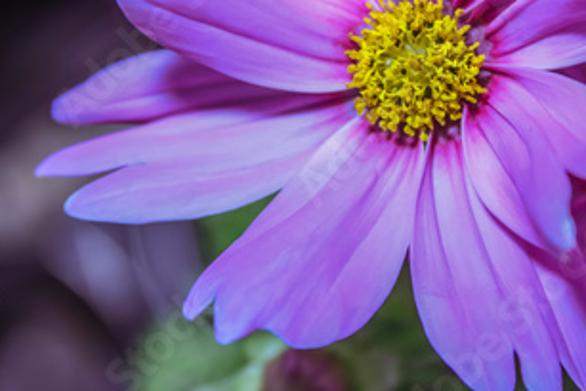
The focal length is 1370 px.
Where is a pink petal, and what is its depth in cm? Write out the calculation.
Pixel: (193, 161)
Edges: (37, 172), (350, 119)
Apparent span = √((350 - 37)² + (172 - 119)²) = 317 px
Real span ≈ 3.2 cm
Distance = focal length × real span / apparent span = 1370 × 3.2 / 317 = 13.8 cm
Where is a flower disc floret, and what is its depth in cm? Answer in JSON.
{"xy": [413, 65], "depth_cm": 14.1}
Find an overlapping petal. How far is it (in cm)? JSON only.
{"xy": [495, 294], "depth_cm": 12.9}
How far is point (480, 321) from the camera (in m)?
0.13
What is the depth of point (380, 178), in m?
0.14
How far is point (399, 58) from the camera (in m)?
0.14
